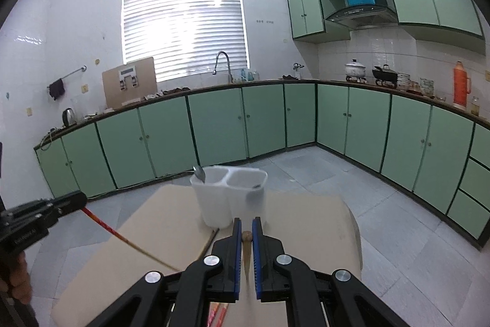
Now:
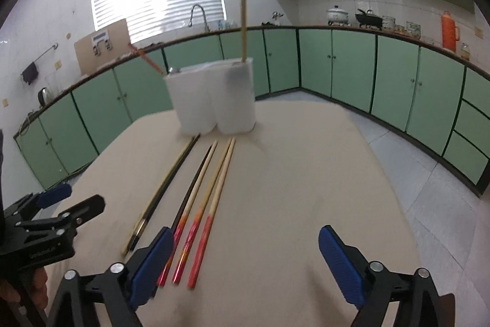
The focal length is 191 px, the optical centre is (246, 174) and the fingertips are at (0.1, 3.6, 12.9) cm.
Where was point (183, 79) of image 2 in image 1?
[207, 190]
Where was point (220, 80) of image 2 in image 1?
[239, 198]
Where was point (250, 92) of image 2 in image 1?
[263, 206]
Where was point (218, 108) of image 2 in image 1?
[236, 214]
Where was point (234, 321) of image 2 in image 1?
out of view
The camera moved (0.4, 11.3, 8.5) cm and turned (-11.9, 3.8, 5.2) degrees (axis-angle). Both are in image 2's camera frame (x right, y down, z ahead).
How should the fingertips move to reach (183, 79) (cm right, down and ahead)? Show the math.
In image 1: (207, 190)
Lens distortion: too large to triangulate
Estimated depth ~ 26.5 cm
Right of the camera ~ -9.9 cm
Down from the camera ~ -15.0 cm
Offset = (right, down, depth) - fingertips = (-9.9, -15.0, 26.5) - (0.1, 3.6, 12.9) = (-10.0, -18.6, 13.6) cm
Is that point where the fingertips would close? no
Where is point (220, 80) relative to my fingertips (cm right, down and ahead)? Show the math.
In image 1: (239, 198)
Lens distortion: too large to triangulate
Estimated depth ~ 26.0 cm
Right of the camera ~ -3.9 cm
Down from the camera ~ -13.9 cm
Offset = (right, down, depth) - fingertips = (-3.9, -13.9, 26.0) - (0.1, 3.6, 12.9) = (-4.0, -17.5, 13.1) cm
Is that point where the fingertips would close? no
